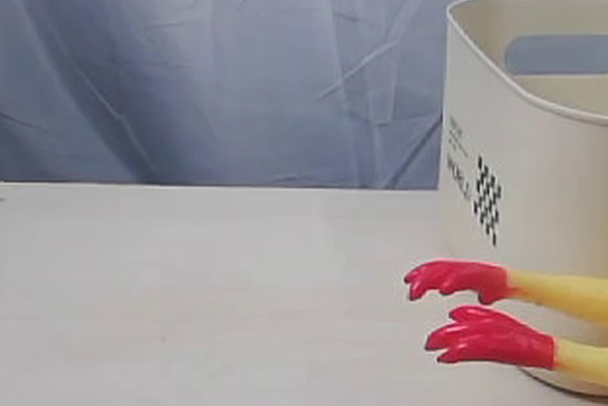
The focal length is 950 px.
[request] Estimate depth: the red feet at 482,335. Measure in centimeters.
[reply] The depth is 35cm.
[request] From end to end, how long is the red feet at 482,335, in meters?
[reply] Somewhere around 0.04m.
